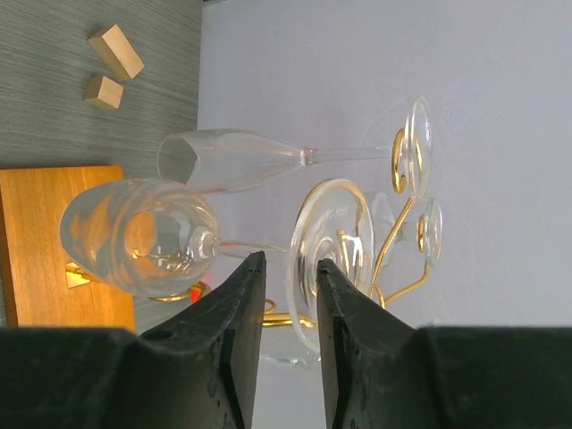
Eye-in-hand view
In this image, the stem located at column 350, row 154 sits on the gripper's right.
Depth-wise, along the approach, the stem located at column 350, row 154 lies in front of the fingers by 28.8cm.
